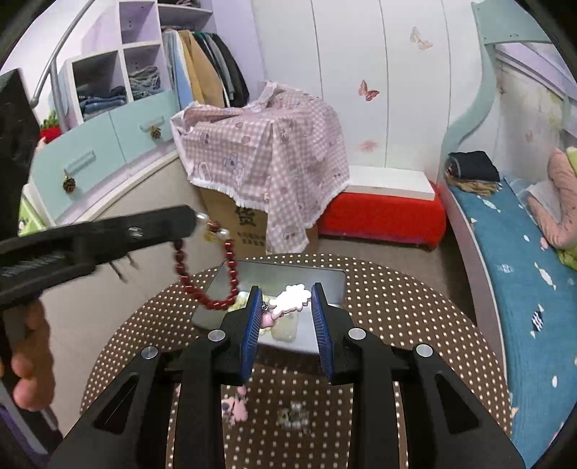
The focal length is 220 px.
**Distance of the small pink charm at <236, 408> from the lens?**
175 mm.

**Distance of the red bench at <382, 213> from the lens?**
1134 mm.

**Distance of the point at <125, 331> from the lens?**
262 mm.

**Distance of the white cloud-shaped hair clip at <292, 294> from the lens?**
123 mm.

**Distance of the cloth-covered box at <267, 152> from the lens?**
686 mm.

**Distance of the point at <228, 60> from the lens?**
942 mm.

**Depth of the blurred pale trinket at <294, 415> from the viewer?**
166 mm.

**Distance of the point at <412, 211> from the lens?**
1062 mm.

